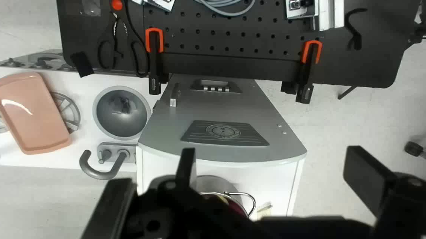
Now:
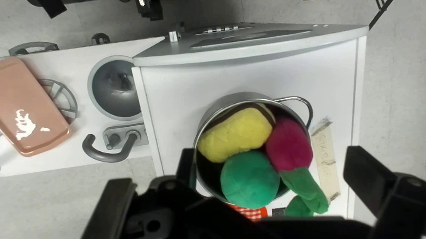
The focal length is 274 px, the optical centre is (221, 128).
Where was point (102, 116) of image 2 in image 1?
[99, 131]
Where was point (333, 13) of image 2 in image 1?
hidden
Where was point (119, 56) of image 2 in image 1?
[125, 88]
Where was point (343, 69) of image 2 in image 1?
[286, 174]
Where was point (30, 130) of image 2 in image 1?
[35, 133]
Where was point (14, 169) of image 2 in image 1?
[12, 161]
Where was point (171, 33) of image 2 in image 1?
[171, 99]
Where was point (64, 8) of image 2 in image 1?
[92, 71]
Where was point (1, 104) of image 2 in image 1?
[14, 107]
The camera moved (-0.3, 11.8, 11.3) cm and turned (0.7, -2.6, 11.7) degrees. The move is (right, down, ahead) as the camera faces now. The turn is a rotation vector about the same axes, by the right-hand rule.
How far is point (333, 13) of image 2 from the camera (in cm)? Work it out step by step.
Match in image 1: hidden, so can't triangulate
Depth ≈ 103.5 cm
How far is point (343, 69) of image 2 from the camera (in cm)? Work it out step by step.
Match in image 1: (286, 174)
Lens distortion: small
Without the rotation = (286, 174) rotated by (-0.7, 2.6, -11.7) degrees = (308, 162)
Parallax in y = 162 - 69 = 93 px
Pixels from centre = 162 - 128 = 34 px
Depth = (focal length · move down - pixels from centre · move ahead) / parallax = (274 · 11.8 - 34 · 11.3) / 93 = (3233.2 - 384.2) / 93 = 2849 / 93 = 30.6 cm
